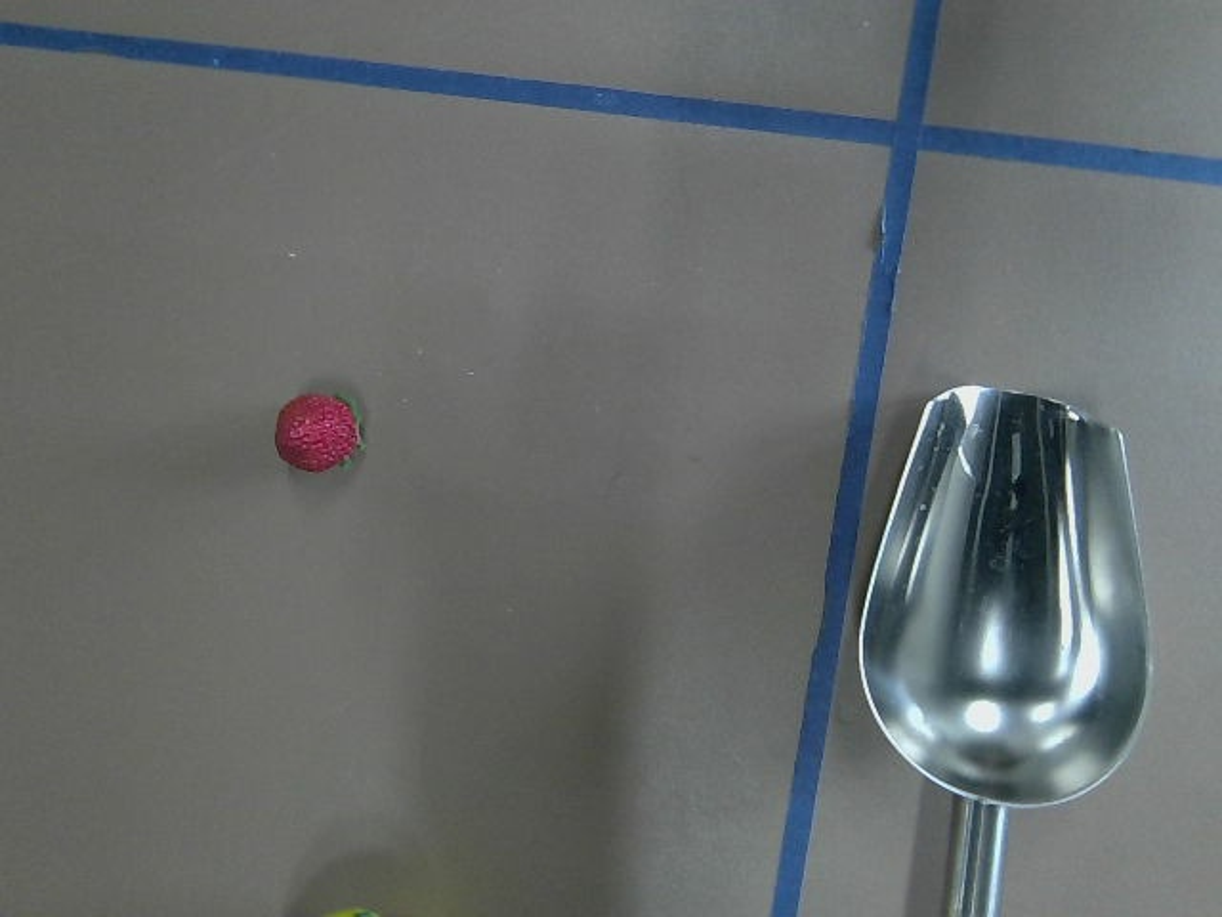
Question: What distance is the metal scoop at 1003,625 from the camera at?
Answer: 31.5 cm

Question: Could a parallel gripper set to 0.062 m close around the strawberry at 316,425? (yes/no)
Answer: Yes

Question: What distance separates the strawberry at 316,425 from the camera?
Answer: 34.1 cm

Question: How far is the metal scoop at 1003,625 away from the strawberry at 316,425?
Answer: 26.5 cm

